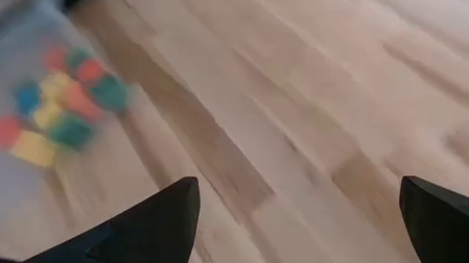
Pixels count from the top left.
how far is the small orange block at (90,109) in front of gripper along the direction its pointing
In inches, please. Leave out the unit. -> 11.9
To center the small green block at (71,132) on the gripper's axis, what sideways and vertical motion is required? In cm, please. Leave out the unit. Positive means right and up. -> (-25.1, -8.6)
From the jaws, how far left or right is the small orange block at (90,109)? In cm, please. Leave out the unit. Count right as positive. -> -23.5
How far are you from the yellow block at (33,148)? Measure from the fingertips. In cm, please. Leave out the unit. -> 42.4
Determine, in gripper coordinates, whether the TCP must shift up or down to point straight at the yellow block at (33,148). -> down
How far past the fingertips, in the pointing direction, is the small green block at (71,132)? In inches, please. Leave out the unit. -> 11.1
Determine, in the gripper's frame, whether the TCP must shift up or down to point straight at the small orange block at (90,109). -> down
